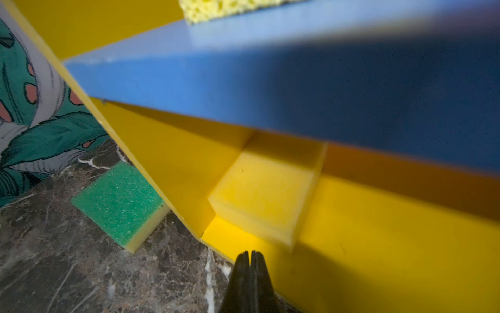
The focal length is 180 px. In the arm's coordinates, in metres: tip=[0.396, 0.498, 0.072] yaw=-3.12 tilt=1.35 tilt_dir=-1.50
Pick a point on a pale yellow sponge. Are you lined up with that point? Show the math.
Pale yellow sponge: pixel (261, 194)
Spot straight below the gripper: (245, 262)
Error right in the image ≈ 0.010 m
Error up in the image ≈ 0.047 m
Image right, in the arm's axes = (cos(yaw), sin(yaw)) = (cos(-3.12), sin(-3.12)) = (-1.000, -0.022)
Image up, in the arm's axes = (-sin(yaw), cos(yaw)) = (0.022, -1.000)
Move = error right × image right + error up × image up = 0.010 × (-1.000, -0.022) + 0.047 × (0.022, -1.000) = (-0.009, -0.047) m
Goal = tip + move = (0.396, 0.498) + (-0.009, -0.047) = (0.387, 0.451) m
Distance to move = √((-0.009)² + (-0.047)²) = 0.048 m
Lined up (within 0.02 m)? 0.048 ≥ 0.02, so no
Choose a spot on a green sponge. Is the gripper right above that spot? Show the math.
Green sponge: pixel (120, 201)
Spot straight below the gripper: (245, 262)
Error right in the image ≈ -0.145 m
Error up in the image ≈ 0.082 m
Image right, in the arm's axes = (cos(yaw), sin(yaw)) = (cos(-3.12), sin(-3.12)) = (-1.000, -0.022)
Image up, in the arm's axes = (-sin(yaw), cos(yaw)) = (0.022, -1.000)
Move = error right × image right + error up × image up = -0.145 × (-1.000, -0.022) + 0.082 × (0.022, -1.000) = (0.147, -0.079) m
Goal = tip + move = (0.396, 0.498) + (0.147, -0.079) = (0.543, 0.419) m
Distance to move = √(0.147² + (-0.079)²) = 0.167 m
Lined up (within 0.02 m)? 0.167 ≥ 0.02, so no
